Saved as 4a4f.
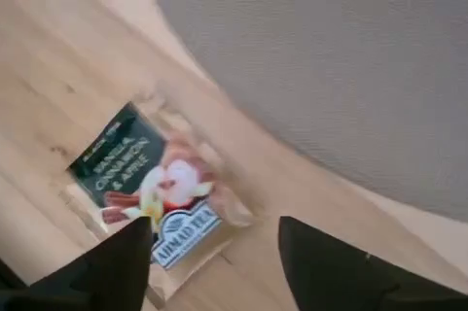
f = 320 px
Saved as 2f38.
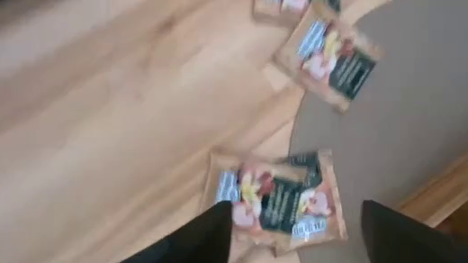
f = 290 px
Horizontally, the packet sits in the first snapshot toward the left.
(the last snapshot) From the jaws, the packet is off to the right as seen in the photo.
